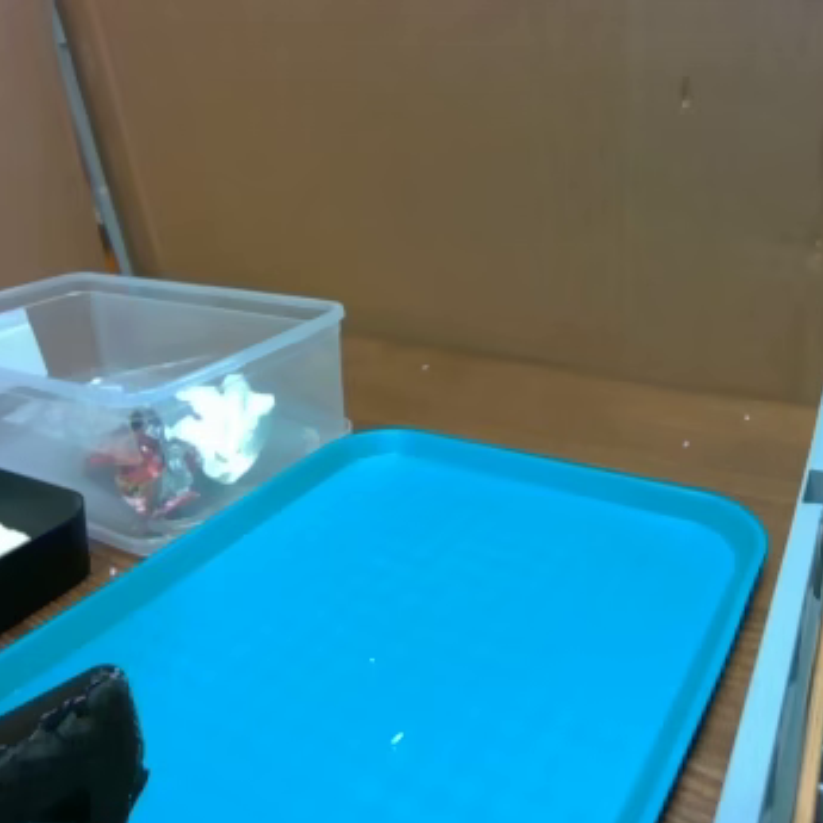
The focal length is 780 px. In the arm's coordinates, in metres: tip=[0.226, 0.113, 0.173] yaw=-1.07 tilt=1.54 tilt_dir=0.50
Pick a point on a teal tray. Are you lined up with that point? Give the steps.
Teal tray: pixel (418, 647)
Spot straight below the gripper: below the picture
Gap right in the picture ≈ -0.052 m
Gap up in the picture ≈ 0.220 m
Picture right, in the arm's axes = (cos(yaw), sin(yaw)) = (cos(-1.07), sin(-1.07)) = (0.480, -0.877)
Picture up, in the arm's axes = (-sin(yaw), cos(yaw)) = (0.877, 0.480)
Move = gap right × picture right + gap up × picture up = -0.052 × (0.480, -0.877) + 0.220 × (0.877, 0.480) = (0.168, 0.151) m
New position = tip + move = (0.226, 0.113) + (0.168, 0.151) = (0.394, 0.264) m
Length of the move = √(0.168² + 0.151²) = 0.226 m
Lined up (within 0.02 m)? 0.226 ≥ 0.02, so no
